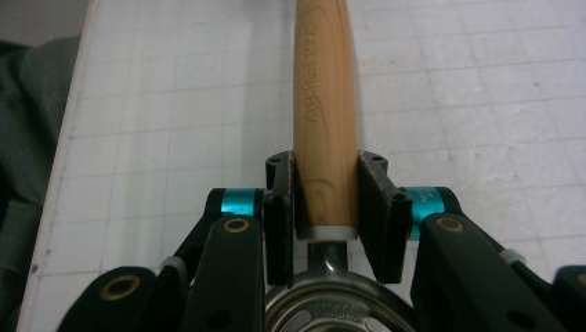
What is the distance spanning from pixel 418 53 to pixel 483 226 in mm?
84

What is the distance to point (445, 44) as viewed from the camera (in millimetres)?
145

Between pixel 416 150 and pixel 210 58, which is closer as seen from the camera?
pixel 416 150

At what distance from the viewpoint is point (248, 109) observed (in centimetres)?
13.7

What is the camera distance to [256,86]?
141 mm

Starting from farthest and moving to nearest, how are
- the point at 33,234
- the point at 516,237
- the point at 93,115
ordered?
the point at 33,234 → the point at 93,115 → the point at 516,237

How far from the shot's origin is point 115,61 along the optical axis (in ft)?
0.494

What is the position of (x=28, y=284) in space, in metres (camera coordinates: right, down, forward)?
(-0.102, 0.046, 0.115)

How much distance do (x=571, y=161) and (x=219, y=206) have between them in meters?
0.140

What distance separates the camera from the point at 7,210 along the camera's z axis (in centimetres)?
20.7

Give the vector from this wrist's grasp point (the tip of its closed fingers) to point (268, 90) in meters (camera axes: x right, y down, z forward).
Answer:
(-0.020, -0.041, 0.027)

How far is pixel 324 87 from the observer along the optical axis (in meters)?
0.087

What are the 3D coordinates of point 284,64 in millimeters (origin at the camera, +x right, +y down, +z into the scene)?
(-4, -49, 145)

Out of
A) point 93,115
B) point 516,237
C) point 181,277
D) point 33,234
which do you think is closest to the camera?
point 181,277

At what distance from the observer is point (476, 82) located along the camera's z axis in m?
0.137

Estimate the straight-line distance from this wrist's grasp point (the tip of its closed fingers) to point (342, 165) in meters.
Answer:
0.025

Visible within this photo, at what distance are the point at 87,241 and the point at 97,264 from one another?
1.1cm

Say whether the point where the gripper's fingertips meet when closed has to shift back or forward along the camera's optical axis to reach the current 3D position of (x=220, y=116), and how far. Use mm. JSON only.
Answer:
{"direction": "forward", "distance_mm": 24}

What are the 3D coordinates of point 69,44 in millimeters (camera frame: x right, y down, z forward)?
(-185, -99, 246)

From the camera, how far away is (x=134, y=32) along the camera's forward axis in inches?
6.17

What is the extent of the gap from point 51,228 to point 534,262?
187 millimetres

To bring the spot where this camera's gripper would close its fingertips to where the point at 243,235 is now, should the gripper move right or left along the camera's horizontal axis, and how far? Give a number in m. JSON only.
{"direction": "left", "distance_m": 0.019}

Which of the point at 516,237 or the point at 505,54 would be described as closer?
the point at 516,237

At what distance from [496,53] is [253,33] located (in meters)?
0.118

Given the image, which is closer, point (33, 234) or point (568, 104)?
point (568, 104)

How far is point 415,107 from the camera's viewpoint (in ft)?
0.438

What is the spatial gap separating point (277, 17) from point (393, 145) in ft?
0.295
